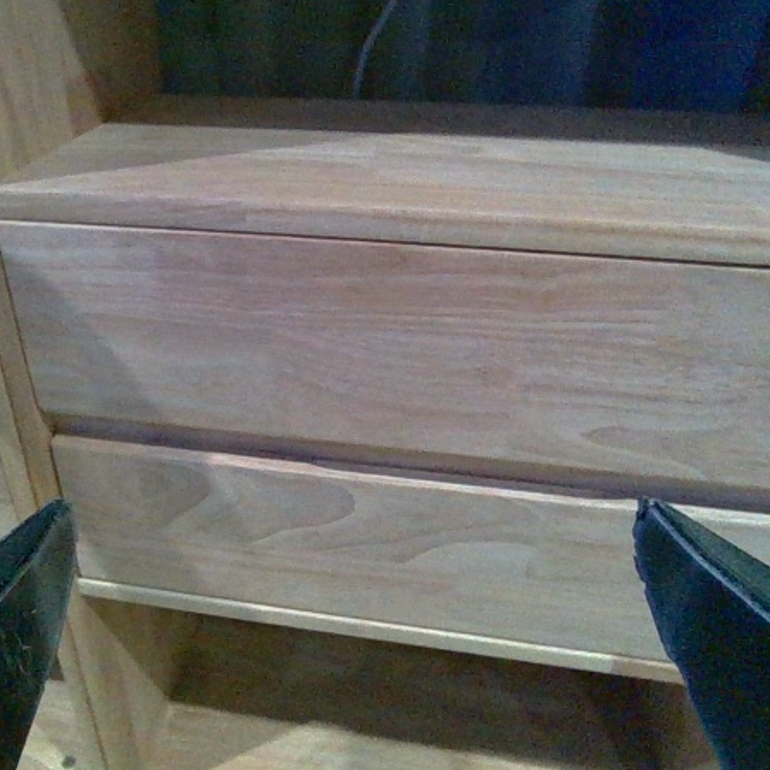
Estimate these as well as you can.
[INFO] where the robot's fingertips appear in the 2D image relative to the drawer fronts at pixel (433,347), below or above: below
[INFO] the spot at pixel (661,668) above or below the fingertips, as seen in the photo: below
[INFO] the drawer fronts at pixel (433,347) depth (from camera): 0.374 meters
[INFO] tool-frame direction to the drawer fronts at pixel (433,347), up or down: down
